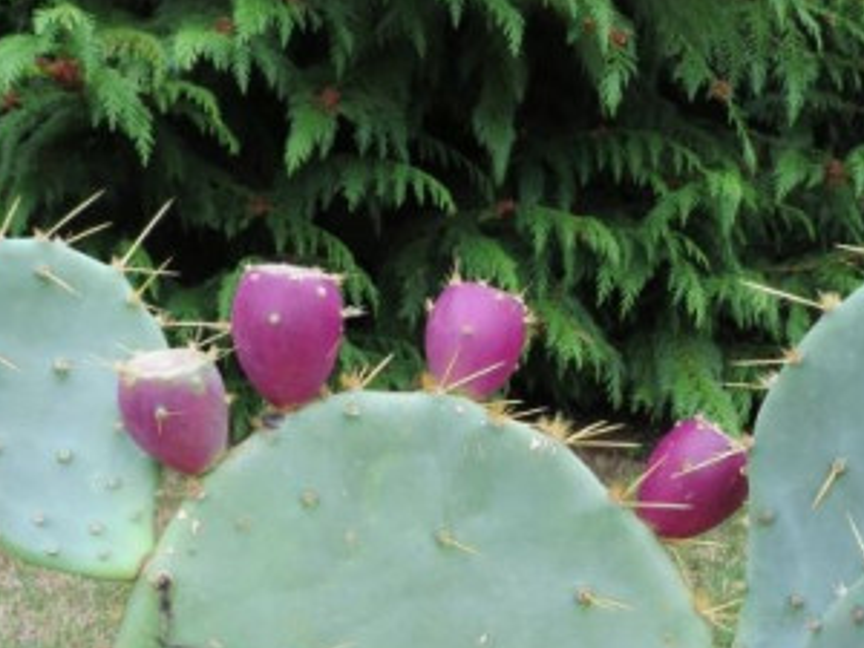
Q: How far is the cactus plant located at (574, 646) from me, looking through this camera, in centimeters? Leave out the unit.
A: 78.3
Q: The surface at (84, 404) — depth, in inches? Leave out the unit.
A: 32.7
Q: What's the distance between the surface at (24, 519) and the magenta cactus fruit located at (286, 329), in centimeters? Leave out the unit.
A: 13.6
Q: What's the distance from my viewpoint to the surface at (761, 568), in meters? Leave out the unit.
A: 0.768
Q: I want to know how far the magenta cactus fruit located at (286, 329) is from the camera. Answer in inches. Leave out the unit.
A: 29.9
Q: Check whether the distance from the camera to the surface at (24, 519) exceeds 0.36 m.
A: yes
